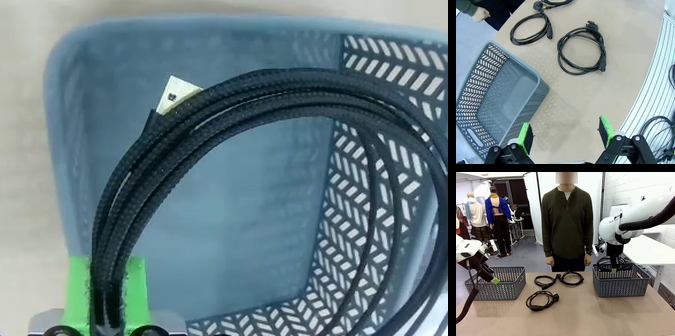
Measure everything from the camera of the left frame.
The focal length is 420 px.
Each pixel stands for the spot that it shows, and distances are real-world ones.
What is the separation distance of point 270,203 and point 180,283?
0.111m

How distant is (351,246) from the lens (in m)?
0.339

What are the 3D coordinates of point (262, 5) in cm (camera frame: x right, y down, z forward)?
(2.7, -11.7, 28.5)

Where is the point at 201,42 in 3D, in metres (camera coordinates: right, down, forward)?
(-0.016, -0.088, 0.286)

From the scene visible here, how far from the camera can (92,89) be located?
0.278m

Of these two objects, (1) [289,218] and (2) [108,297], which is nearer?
(2) [108,297]

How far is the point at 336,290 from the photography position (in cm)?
37.1

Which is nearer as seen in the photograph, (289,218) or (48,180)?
(48,180)

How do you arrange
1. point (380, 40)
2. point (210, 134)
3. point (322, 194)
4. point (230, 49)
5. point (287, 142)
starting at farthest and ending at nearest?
1. point (322, 194)
2. point (287, 142)
3. point (230, 49)
4. point (380, 40)
5. point (210, 134)

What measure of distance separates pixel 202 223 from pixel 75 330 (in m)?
0.252

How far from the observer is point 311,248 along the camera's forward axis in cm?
39.7

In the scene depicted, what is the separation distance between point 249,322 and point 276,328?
0.027 meters

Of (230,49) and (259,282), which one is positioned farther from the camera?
(259,282)

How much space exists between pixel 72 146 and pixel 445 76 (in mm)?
212

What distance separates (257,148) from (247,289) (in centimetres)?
14.9

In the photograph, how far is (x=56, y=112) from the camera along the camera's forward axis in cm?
15.9

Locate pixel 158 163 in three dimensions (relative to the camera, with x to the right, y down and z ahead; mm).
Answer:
(-19, -1, 124)

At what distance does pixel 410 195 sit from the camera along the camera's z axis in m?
0.268

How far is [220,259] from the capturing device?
375mm

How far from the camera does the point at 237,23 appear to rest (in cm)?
16.8

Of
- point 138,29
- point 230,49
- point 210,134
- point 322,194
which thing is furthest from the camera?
point 322,194

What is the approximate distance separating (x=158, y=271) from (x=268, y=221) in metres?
0.108

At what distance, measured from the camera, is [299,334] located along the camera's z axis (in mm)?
377
